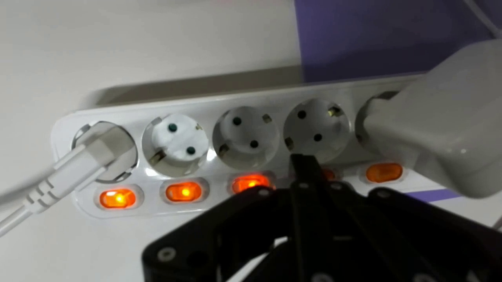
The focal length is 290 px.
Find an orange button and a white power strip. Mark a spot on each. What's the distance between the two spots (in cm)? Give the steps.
Orange button: at (182, 192), depth ≈ 18.0 cm
White power strip: at (243, 146), depth ≈ 18.8 cm
Difference in the image plane ≈ 4.8 cm
Depth difference = 18.8 - 18.0 = 0.8 cm
Total distance = sqrt(difference in the image plane^2 + depth difference^2) = sqrt(4.8^2 + 0.8^2) = 4.9 cm
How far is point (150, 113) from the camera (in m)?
0.17
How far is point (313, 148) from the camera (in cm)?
18.7
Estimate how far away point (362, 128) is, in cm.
16.9
